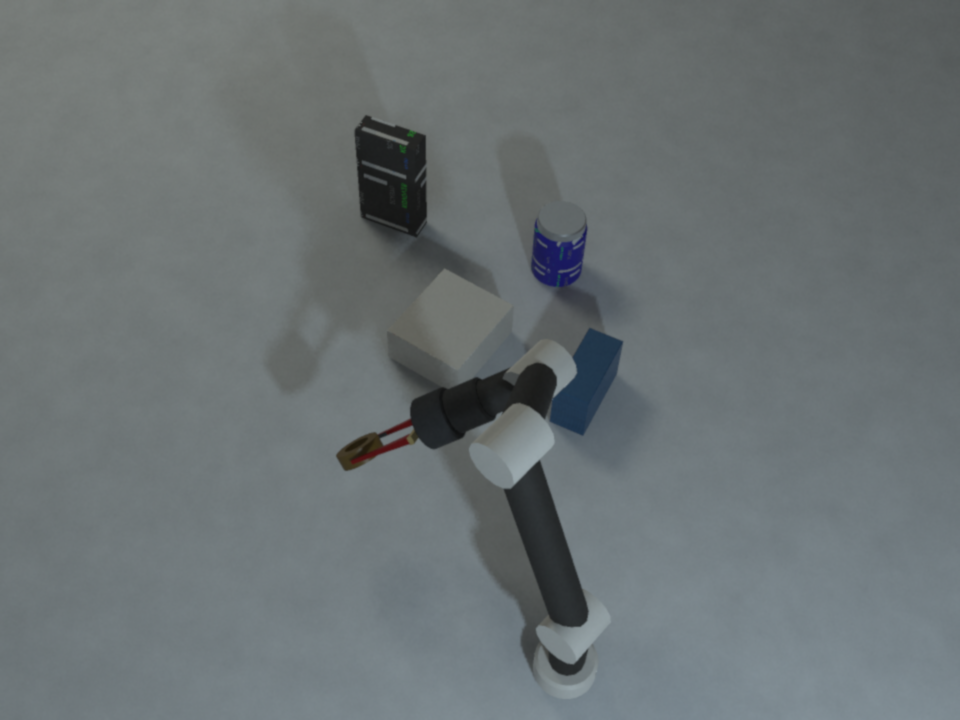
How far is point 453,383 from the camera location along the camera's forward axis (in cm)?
167.0

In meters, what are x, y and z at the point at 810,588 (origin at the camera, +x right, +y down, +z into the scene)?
(0.410, 0.284, 1.529)

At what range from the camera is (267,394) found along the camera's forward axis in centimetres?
168.1

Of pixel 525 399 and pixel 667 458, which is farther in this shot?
pixel 667 458

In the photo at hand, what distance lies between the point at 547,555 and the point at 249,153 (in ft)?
3.22

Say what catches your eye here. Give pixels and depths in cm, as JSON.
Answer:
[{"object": "block", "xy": [588, 382], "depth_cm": 161.2}]

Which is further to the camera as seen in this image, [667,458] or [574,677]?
[667,458]

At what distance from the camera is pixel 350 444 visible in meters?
1.49

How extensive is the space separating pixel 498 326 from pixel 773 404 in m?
0.39

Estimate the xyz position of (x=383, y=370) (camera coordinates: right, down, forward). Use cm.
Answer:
(-13.4, 1.5, 171.1)

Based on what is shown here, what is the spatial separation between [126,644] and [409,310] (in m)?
0.57

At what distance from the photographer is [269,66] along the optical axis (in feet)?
6.83

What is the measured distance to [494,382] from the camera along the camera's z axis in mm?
1380

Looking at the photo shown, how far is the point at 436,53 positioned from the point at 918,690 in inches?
50.20

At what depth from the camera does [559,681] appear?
4.631 feet

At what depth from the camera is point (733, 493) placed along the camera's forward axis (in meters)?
1.61

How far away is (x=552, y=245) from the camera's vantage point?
1732mm
